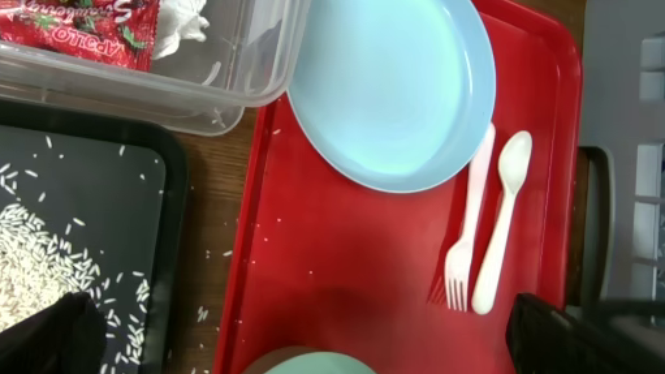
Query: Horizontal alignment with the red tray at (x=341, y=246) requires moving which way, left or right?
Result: right
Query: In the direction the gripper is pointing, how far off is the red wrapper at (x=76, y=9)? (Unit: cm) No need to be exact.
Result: 16 centimetres
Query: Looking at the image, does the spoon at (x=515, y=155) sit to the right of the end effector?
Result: yes
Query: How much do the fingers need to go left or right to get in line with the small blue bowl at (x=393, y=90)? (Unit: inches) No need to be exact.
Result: right: 3 inches
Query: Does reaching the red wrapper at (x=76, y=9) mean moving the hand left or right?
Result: left
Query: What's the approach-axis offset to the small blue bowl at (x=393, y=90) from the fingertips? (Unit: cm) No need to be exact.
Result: 25 centimetres
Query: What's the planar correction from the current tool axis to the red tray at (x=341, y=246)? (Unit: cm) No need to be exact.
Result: right: 3 centimetres, down: 12 centimetres
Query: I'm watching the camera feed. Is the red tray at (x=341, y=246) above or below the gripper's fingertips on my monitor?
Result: above
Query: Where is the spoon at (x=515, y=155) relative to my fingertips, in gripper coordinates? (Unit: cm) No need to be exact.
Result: right: 18 centimetres, down: 8 centimetres, forward: 26 centimetres
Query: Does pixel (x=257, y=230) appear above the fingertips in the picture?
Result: yes
